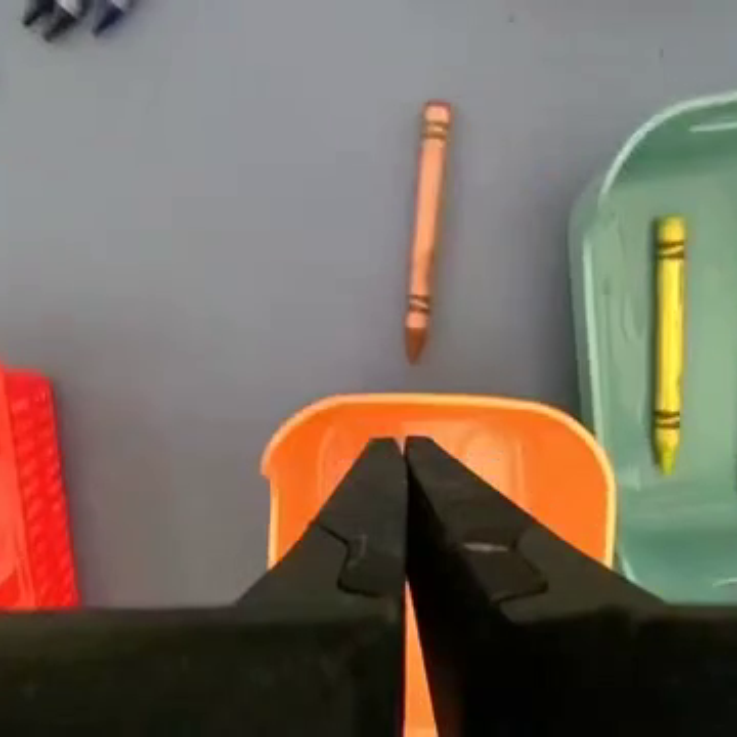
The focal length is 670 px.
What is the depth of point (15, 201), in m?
0.244
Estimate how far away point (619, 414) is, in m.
0.242
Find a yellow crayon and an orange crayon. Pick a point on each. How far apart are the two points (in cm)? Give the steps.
Yellow crayon: at (670, 232), depth ≈ 22.7 cm
Orange crayon: at (439, 113), depth ≈ 23.1 cm
Gap in the image plane ≈ 8.9 cm
Depth gap = 23.1 − 22.7 = 0.4 cm
Total distance = √(gap in the image plane² + depth gap²) = √(8.9² + 0.4²) = 8.9 cm
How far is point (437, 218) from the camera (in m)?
0.236
